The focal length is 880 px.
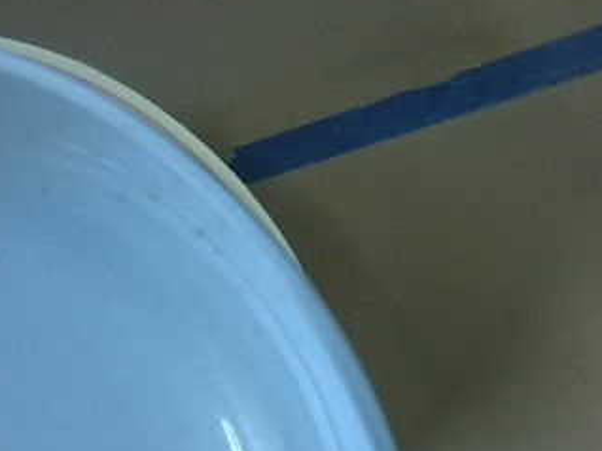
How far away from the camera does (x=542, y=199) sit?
0.21m

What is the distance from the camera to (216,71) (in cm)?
22.9

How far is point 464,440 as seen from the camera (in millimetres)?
231

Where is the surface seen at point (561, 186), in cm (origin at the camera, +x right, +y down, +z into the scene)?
(6.4, -1.0, 21.4)

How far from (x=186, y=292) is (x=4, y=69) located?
5.4cm

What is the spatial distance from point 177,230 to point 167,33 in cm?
7.3

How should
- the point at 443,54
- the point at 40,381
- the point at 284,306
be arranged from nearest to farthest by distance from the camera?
the point at 284,306 → the point at 40,381 → the point at 443,54

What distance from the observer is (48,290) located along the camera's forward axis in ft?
0.62

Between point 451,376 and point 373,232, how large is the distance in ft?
0.14

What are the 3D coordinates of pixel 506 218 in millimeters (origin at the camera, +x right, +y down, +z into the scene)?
(51, -2, 218)

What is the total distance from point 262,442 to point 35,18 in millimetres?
128

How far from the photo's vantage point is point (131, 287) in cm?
18.5

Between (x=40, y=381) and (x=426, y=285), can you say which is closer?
(x=40, y=381)

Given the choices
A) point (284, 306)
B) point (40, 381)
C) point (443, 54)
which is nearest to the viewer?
point (284, 306)

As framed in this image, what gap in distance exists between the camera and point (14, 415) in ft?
0.65

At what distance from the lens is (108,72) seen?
235 mm

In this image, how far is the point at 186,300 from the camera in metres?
0.18

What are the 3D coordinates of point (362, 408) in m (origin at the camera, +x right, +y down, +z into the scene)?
(0.012, 0.034, 0.163)

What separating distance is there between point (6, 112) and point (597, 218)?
5.35 inches

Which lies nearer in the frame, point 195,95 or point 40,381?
point 40,381

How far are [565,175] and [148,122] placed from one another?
0.10 metres

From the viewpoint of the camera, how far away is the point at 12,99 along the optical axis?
16.8 centimetres

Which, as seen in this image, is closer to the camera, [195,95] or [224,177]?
[224,177]
